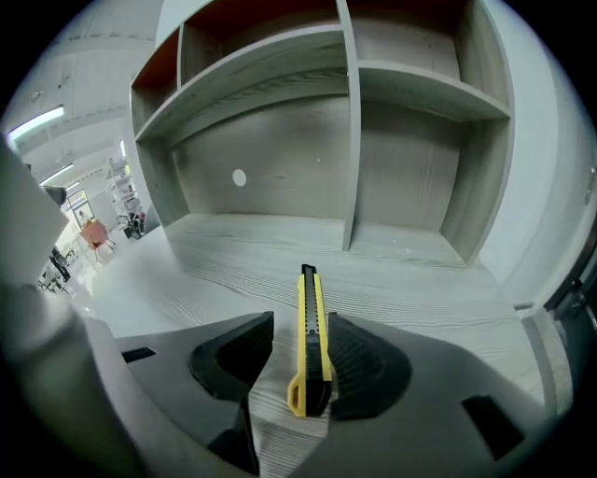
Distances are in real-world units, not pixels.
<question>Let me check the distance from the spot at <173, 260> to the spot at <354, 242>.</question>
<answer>393 mm</answer>
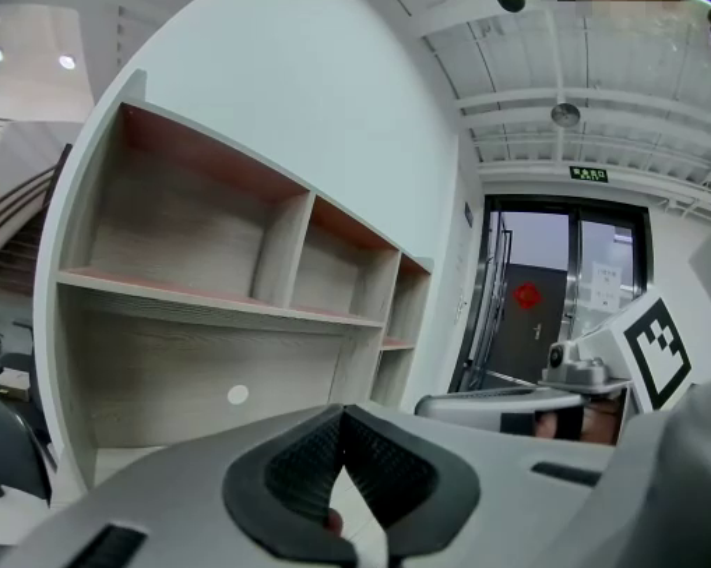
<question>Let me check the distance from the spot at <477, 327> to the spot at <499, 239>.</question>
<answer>1082 mm</answer>
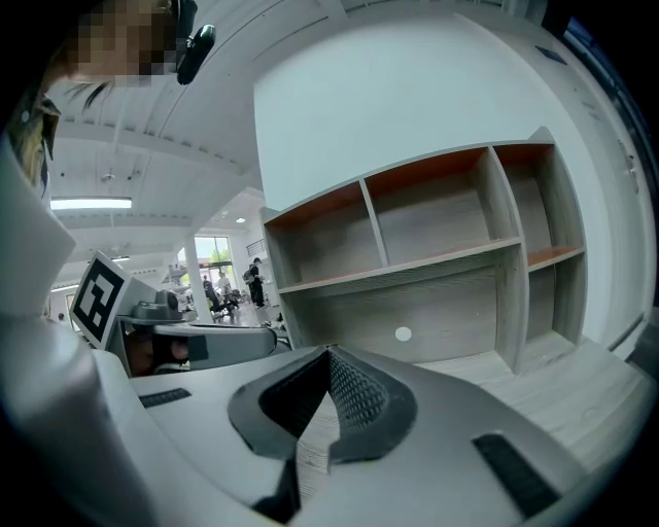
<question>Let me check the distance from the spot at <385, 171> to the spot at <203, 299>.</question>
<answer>3949 mm</answer>
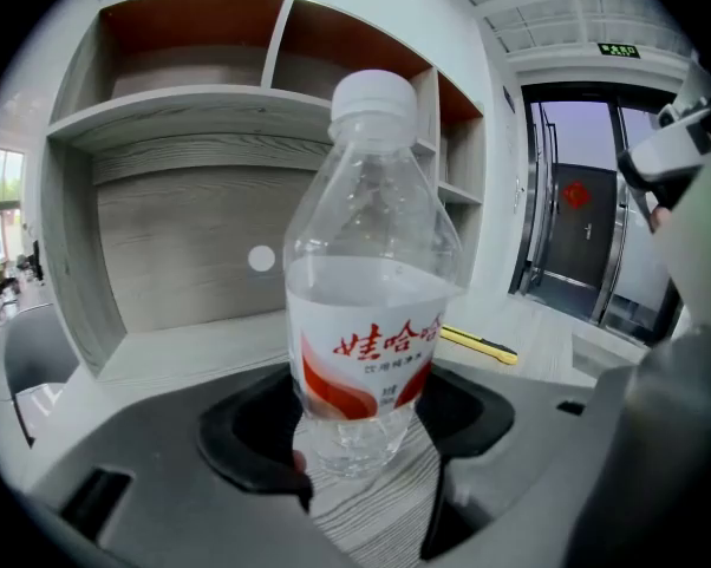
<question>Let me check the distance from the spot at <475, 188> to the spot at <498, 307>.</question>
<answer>352 mm</answer>
